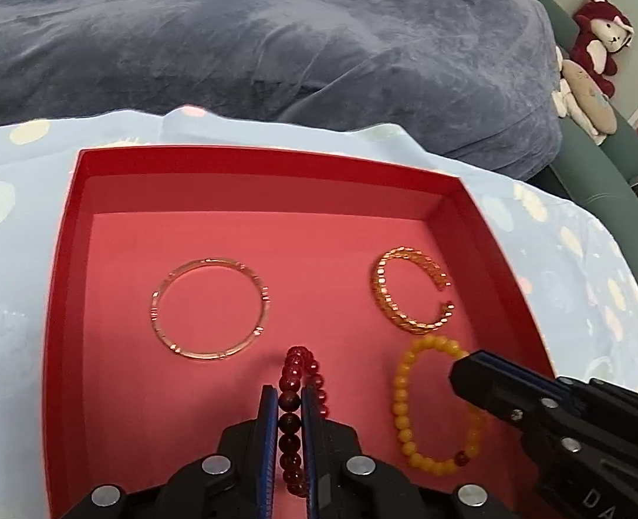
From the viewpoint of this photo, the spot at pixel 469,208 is 23.3 cm away.
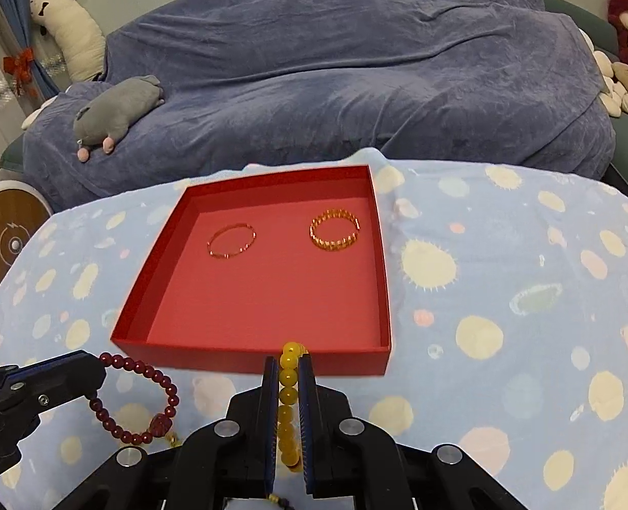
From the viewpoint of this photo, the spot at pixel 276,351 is 21.0 cm away.
